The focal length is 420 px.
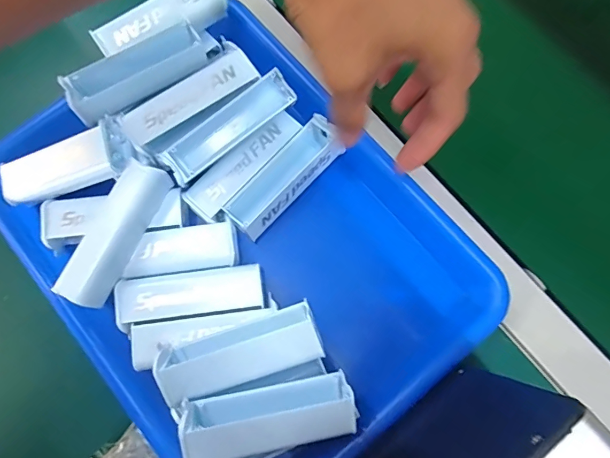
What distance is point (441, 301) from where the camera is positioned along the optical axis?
0.997ft

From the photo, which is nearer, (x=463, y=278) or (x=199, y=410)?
(x=199, y=410)

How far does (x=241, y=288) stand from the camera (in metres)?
0.286

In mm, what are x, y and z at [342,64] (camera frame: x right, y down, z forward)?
(17, -74, 191)

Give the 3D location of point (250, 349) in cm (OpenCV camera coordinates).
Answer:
(-3.3, 7.2, 24.9)

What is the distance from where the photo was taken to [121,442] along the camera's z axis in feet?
0.935

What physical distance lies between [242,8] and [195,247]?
202 mm

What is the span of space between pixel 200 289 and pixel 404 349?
14.8 cm

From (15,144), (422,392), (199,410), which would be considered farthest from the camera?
(15,144)

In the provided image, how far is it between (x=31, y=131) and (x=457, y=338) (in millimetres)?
346

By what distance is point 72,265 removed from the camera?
0.260 metres

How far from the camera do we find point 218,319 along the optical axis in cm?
28.0

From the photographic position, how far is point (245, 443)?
0.791 feet

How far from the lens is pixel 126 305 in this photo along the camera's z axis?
0.919 ft

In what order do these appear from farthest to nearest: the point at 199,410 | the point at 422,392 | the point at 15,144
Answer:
the point at 15,144
the point at 422,392
the point at 199,410

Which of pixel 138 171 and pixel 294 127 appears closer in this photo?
pixel 138 171

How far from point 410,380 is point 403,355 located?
0.058 feet

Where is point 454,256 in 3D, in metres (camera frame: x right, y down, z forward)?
(0.106, 0.019, 0.306)

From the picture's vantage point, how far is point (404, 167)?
0.268 meters

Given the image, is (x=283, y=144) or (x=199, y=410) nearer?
(x=199, y=410)

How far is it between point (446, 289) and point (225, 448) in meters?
0.180

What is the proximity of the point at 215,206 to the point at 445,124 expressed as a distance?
0.524 feet

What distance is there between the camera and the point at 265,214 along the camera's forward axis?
0.297 meters
